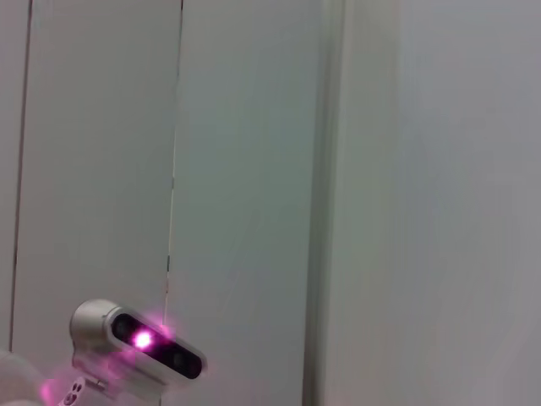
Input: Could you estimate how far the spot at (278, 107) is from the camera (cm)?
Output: 139.3
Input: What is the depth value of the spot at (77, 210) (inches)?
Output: 55.0
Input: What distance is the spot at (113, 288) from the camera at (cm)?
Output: 138.3
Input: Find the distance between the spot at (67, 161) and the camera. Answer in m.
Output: 1.407
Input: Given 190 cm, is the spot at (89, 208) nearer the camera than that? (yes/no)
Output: Yes
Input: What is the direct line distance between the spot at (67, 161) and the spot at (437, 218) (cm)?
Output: 104.2
